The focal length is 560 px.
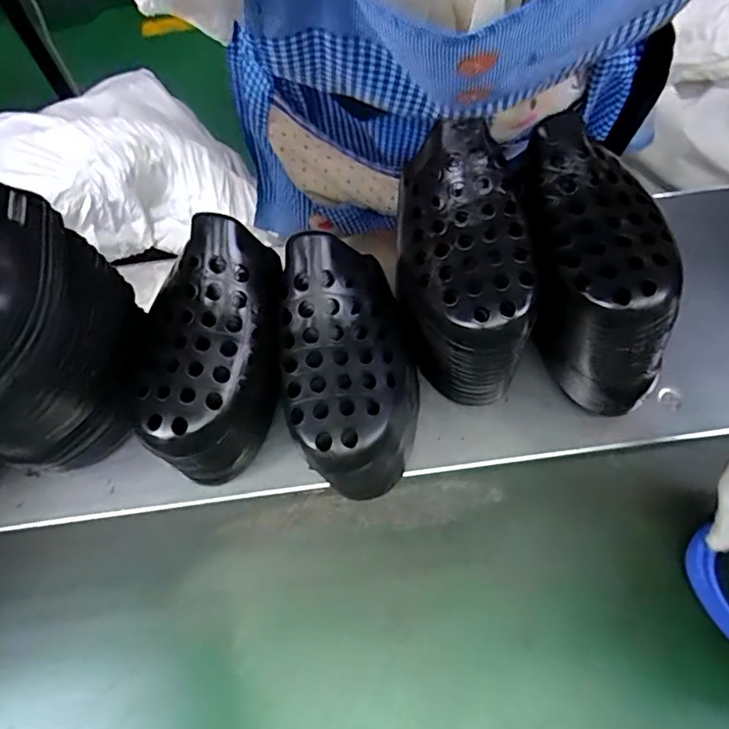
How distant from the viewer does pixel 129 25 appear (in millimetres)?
1876

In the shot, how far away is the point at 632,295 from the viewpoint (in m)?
0.329

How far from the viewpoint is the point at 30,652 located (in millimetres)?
429

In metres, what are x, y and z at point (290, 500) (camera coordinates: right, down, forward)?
(-0.061, 0.113, 0.462)

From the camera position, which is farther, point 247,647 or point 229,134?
point 229,134

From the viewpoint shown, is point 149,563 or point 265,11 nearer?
point 265,11

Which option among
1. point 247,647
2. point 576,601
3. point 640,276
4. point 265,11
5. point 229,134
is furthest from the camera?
point 229,134

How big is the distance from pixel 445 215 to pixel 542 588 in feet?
1.039

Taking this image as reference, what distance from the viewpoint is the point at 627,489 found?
483mm

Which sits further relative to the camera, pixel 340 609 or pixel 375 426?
pixel 340 609

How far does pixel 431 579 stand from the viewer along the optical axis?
1.461ft

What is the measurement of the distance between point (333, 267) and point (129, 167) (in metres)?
0.590

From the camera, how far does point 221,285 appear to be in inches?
13.92

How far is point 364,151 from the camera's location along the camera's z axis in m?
0.434

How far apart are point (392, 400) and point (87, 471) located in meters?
0.269

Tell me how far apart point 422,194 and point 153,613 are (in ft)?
1.217

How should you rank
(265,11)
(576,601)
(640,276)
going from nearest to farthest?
(265,11), (640,276), (576,601)

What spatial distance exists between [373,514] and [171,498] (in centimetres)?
16.3

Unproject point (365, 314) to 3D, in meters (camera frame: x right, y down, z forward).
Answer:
(0.001, -0.034, 0.378)

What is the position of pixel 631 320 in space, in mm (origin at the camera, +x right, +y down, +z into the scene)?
(163, -27, 341)

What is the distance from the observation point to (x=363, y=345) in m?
0.369

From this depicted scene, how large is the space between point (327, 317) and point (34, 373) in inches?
6.86

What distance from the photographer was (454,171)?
346mm
